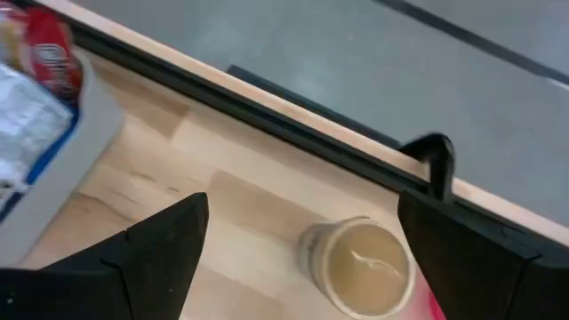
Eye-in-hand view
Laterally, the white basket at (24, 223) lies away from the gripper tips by 212 mm left.
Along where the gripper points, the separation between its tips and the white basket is 94 mm.
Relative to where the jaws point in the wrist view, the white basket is 71 mm down.
